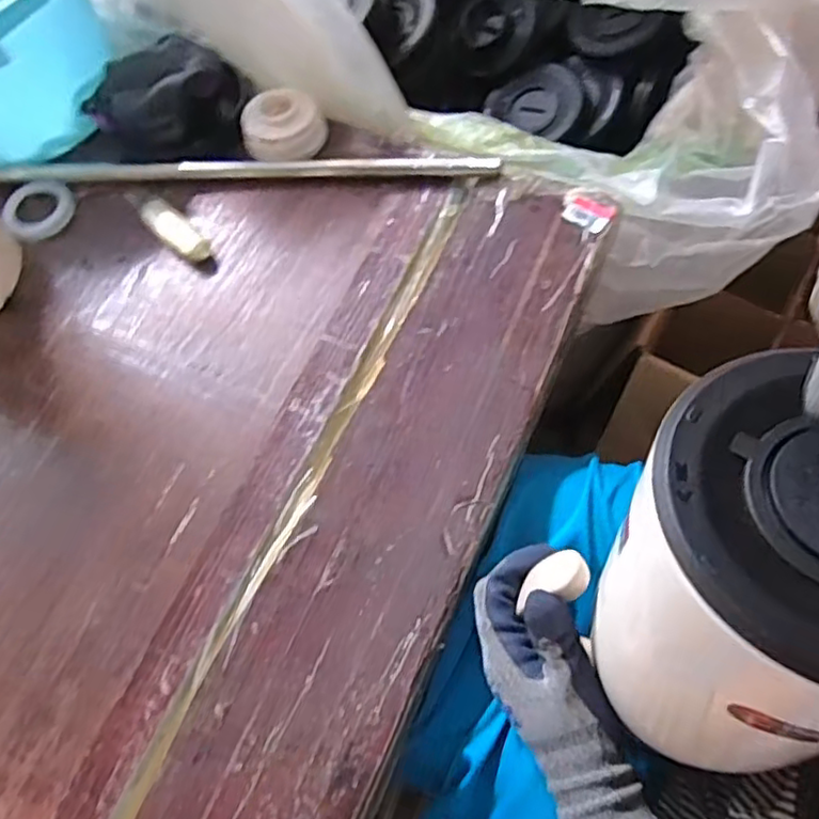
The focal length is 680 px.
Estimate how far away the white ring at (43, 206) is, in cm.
59.1
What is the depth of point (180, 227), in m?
0.553
